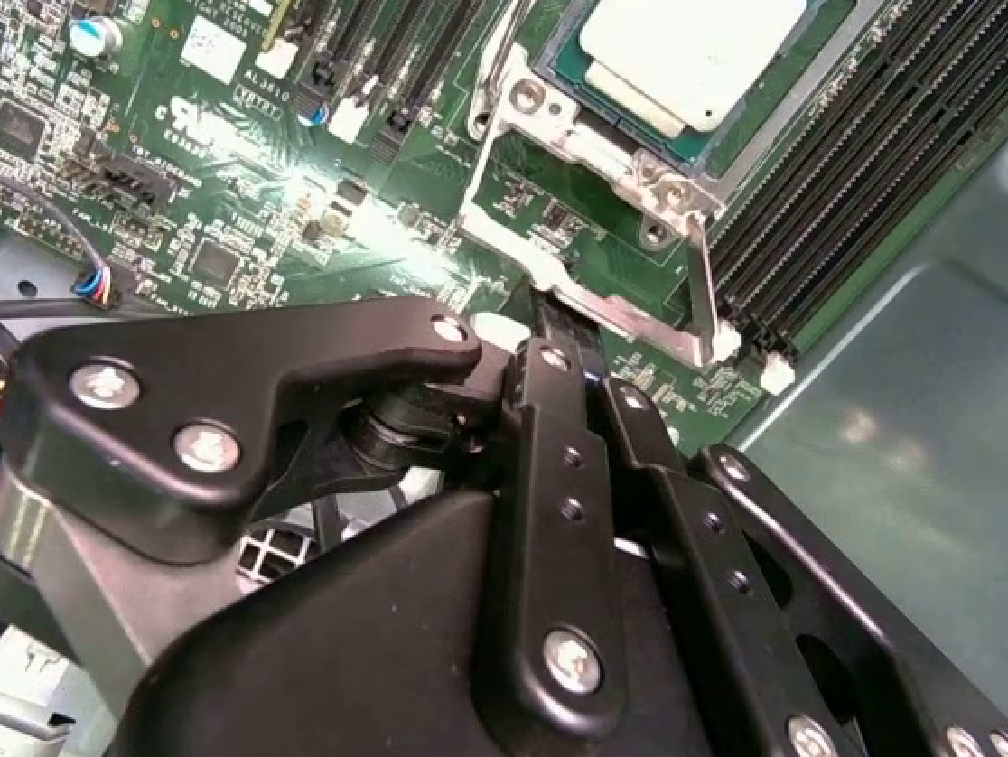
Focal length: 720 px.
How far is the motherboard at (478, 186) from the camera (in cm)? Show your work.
Actual span ~ 25.2 cm
Edges: (29, 186), (960, 186)
Apparent span = 960 - 29 = 931 px
Distance = focal length * actual span / apparent span = 720 * 25.2 / 931 = 19.5 cm
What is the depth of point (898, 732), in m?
0.086
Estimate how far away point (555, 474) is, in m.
0.092
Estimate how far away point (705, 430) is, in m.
0.230
